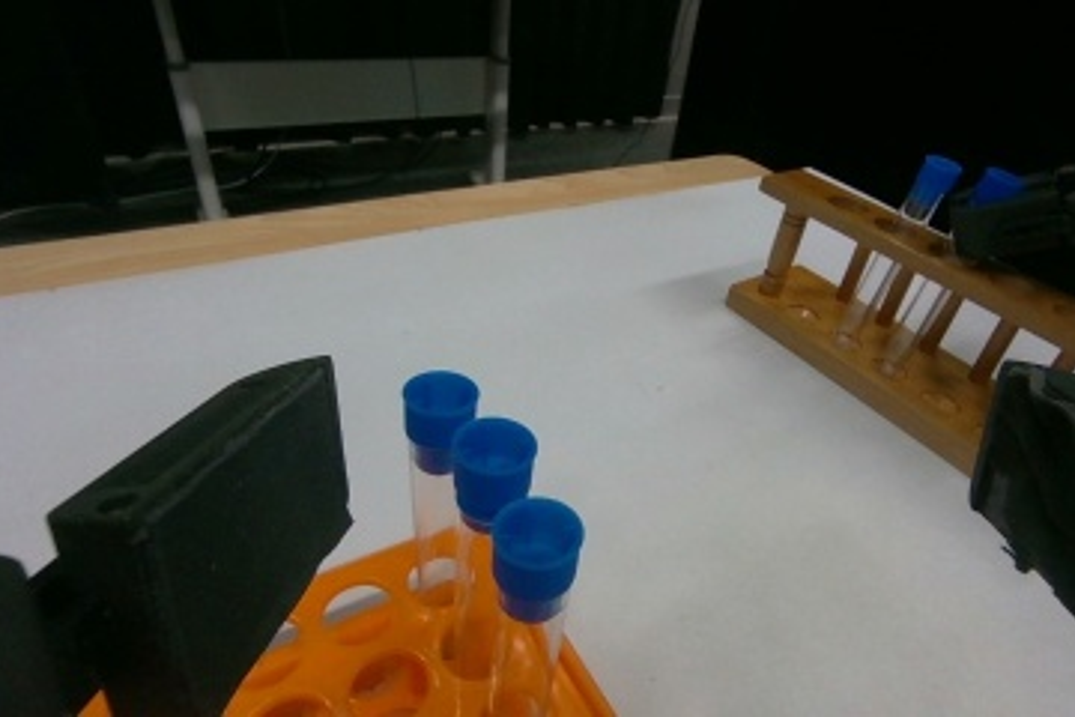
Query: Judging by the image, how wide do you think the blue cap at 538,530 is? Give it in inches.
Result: 0.6 inches.
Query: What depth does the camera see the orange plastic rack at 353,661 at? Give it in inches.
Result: 6.1 inches.
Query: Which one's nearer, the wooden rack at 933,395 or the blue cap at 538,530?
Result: The blue cap.
